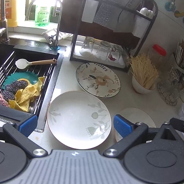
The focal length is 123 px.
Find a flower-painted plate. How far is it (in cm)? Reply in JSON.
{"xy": [98, 80], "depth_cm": 49.6}
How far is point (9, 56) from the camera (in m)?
0.514
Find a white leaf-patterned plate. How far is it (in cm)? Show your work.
Position in the image: (79, 119)
Edge pixels: (48, 108), (110, 132)
Span in the image = sqrt((110 - 48)^2 + (132 - 108)^2) = 66 px
True span ≈ 18.8 cm
Depth = focal length * true span / span in the image = 123 * 18.8 / 66 = 35.0 cm
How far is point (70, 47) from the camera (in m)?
0.631
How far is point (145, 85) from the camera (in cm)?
47.2
